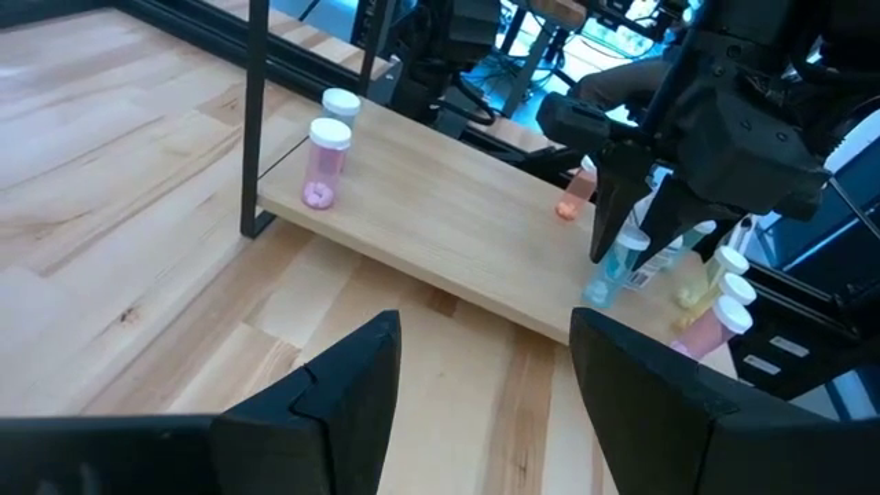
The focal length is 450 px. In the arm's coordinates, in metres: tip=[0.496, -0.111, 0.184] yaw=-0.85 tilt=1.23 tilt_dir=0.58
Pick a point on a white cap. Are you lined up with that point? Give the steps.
White cap: at (327, 131)
Spot straight below the gripper: below the picture
Gap right in the picture ≈ -0.065 m
Gap up in the picture ≈ 0.197 m
Picture right, in the arm's axes = (cos(yaw), sin(yaw)) = (cos(-0.85), sin(-0.85)) = (0.660, -0.751)
Picture up, in the arm's axes = (-sin(yaw), cos(yaw)) = (0.751, 0.660)
Move = gap right × picture right + gap up × picture up = -0.065 × (0.660, -0.751) + 0.197 × (0.751, 0.660) = (0.105, 0.179) m
New position = tip + move = (0.496, -0.111) + (0.105, 0.179) = (0.601, 0.068) m
Length of the move = √(0.105² + 0.179²) = 0.208 m
Lined up (within 0.02 m)? 0.208 ≥ 0.02, so no
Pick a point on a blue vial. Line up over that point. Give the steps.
Blue vial: at (602, 288)
Spot straight below the gripper: below the picture
Gap right in the picture ≈ 0.162 m
Gap up in the picture ≈ 0.172 m
Picture right, in the arm's axes = (cos(yaw), sin(yaw)) = (cos(-0.85), sin(-0.85)) = (0.660, -0.751)
Picture up, in the arm's axes = (-sin(yaw), cos(yaw)) = (0.751, 0.660)
Move = gap right × picture right + gap up × picture up = 0.162 × (0.660, -0.751) + 0.172 × (0.751, 0.660) = (0.236, -0.008) m
New position = tip + move = (0.496, -0.111) + (0.236, -0.008) = (0.732, -0.119) m
Length of the move = √(0.236² + (-0.008)²) = 0.236 m
Lined up to begin with (within 0.02 m)? 0.236 ≥ 0.02, so no
